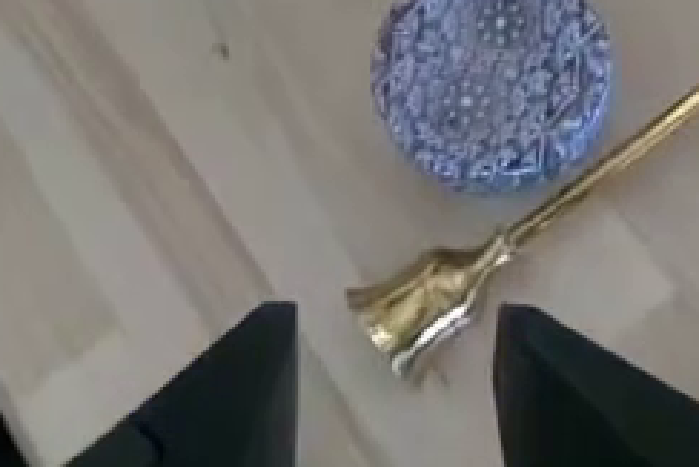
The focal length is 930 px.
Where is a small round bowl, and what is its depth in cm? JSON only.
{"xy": [491, 47], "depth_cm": 24.3}
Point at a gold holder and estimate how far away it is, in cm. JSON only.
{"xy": [416, 307], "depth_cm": 24.5}
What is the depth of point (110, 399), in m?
0.288
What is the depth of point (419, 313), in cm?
24.5
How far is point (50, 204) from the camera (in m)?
0.307
